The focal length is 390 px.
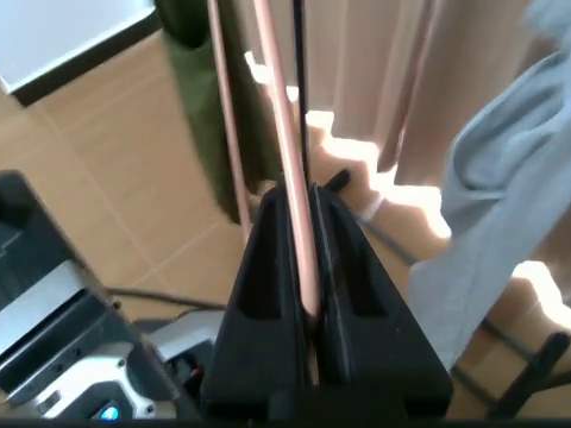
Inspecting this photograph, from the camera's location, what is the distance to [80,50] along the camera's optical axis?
5.261 ft

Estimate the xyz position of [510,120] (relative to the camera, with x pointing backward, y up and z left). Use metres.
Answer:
(-0.321, 0.077, -0.186)

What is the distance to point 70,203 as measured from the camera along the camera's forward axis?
1.353m

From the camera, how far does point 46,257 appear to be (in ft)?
1.492

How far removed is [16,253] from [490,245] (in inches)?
21.82

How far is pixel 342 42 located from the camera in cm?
97.0

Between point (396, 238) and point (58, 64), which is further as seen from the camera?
point (58, 64)

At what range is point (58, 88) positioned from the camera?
1629 millimetres

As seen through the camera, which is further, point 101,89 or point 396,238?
point 101,89

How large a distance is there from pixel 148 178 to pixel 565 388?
133.0 cm

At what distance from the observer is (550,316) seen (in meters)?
0.989

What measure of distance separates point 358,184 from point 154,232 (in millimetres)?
685

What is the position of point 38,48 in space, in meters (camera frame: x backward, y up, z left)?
(-1.513, 0.675, 1.002)

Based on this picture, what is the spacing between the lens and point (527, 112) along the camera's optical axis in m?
0.310

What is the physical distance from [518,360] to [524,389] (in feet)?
0.233

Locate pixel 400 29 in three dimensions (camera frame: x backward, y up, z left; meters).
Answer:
(-0.821, 0.393, -0.243)

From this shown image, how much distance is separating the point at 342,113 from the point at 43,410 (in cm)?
105.2

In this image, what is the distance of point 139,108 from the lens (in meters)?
1.515

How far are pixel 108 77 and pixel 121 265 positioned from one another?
34.74 inches

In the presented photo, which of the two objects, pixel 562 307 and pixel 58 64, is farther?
pixel 58 64

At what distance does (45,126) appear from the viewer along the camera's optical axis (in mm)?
1538
